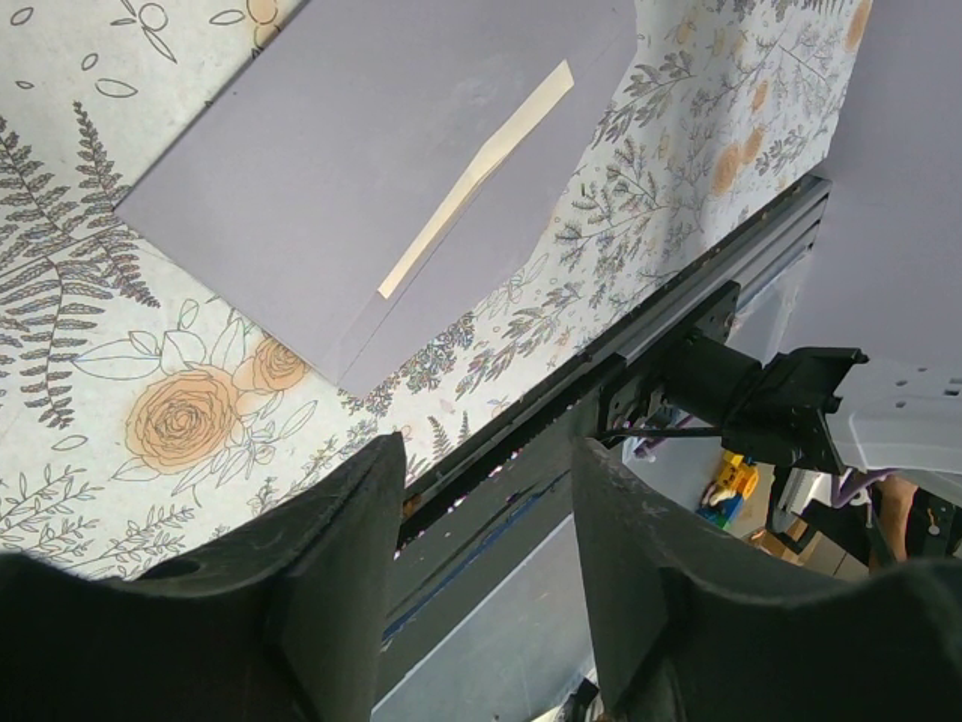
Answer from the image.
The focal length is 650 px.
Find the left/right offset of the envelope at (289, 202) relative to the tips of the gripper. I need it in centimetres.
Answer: Seen from the wrist camera, the envelope at (289, 202) is offset from the fingertips by 6.7cm left.
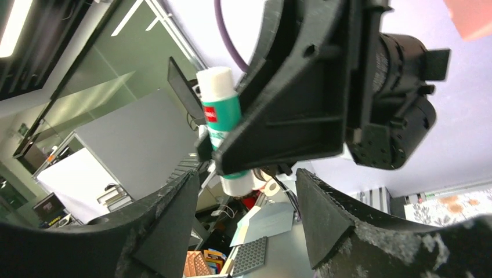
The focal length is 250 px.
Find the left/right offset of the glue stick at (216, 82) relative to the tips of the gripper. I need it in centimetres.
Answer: Seen from the wrist camera, the glue stick at (216, 82) is offset from the fingertips by 1.6cm left.
